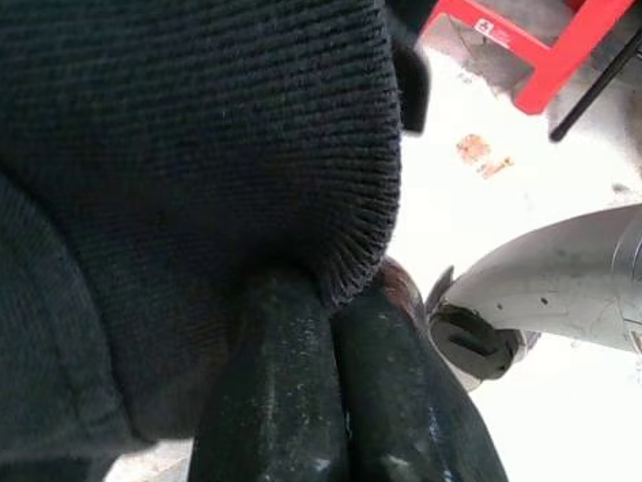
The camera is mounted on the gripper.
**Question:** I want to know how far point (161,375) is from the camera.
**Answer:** Looks like 9.9 centimetres.

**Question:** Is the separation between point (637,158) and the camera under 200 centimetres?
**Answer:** Yes.

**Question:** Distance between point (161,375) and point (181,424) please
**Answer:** ~1.1 centimetres

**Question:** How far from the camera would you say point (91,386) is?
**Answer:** About 9.6 centimetres from the camera.

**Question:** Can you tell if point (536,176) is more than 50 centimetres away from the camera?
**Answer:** Yes.

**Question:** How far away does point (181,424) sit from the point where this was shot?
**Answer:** It's roughly 10.3 centimetres from the lens.

